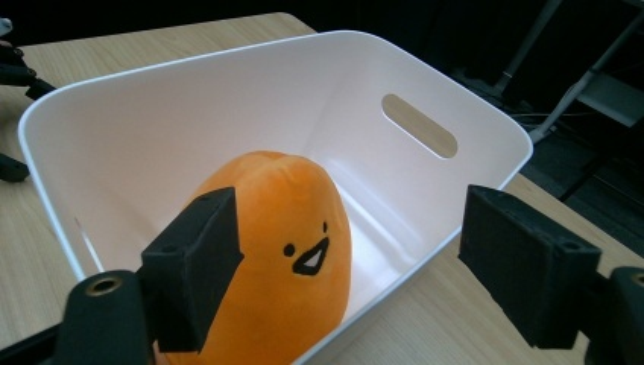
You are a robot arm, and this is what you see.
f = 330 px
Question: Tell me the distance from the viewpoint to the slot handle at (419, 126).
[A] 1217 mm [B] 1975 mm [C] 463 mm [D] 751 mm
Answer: [C]

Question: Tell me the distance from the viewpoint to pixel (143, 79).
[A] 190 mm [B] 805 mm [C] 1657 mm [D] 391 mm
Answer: [A]

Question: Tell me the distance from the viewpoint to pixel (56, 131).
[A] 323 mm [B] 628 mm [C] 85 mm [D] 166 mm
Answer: [D]

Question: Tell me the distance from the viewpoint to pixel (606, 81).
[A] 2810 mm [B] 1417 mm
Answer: [B]

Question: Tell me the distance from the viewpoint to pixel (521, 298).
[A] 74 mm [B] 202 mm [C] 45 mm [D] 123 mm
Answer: [A]

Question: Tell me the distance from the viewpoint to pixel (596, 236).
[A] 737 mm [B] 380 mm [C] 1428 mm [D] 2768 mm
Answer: [B]

